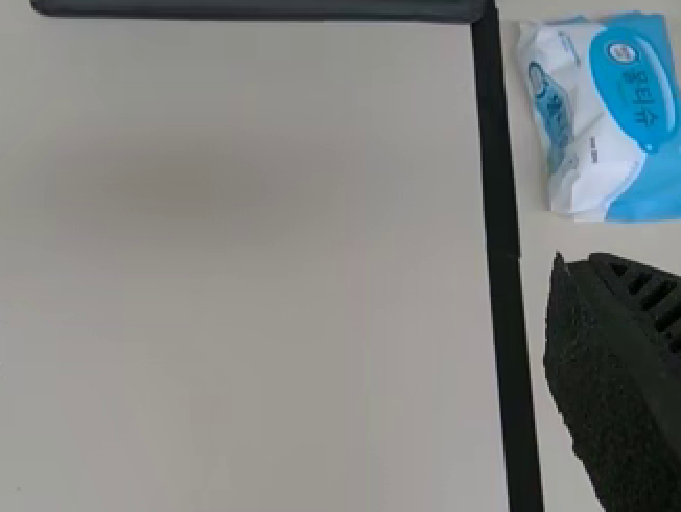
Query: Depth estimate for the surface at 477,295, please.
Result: 0.461 m
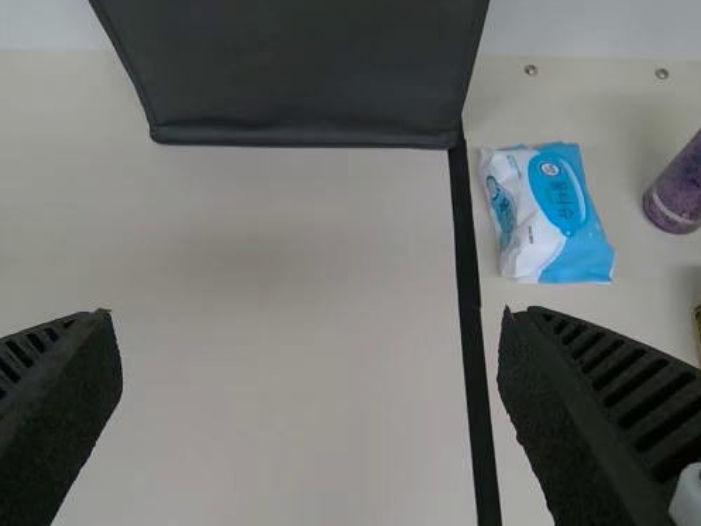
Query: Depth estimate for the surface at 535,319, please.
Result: 0.105 m
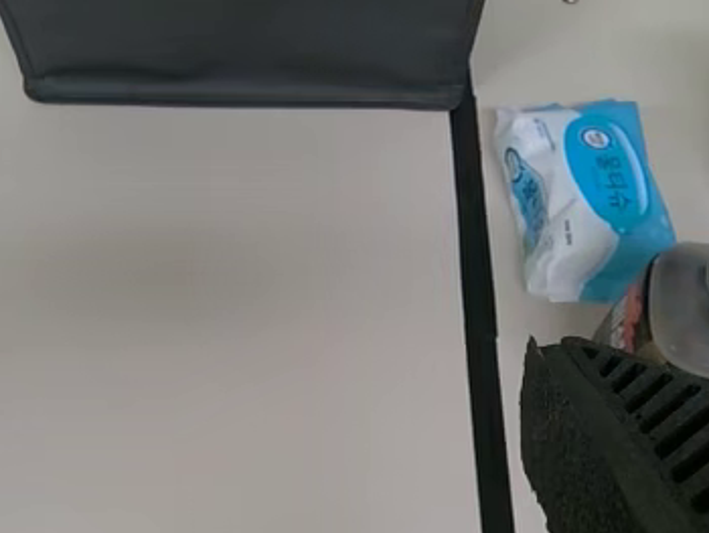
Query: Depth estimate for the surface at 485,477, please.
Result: 0.435 m
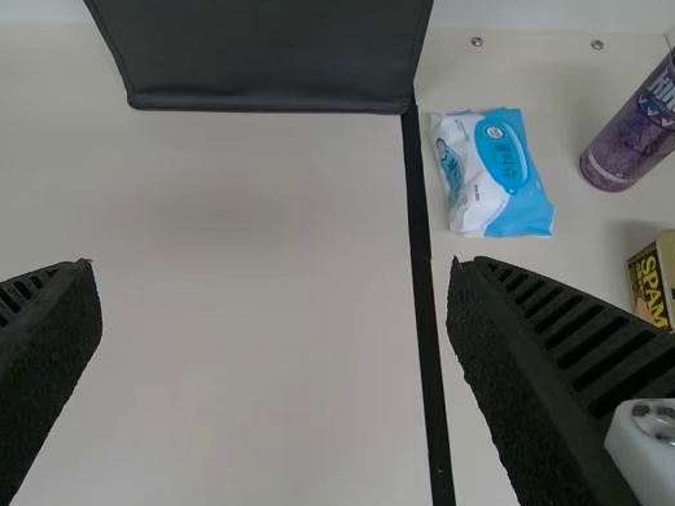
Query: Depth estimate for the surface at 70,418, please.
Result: 0.399 m
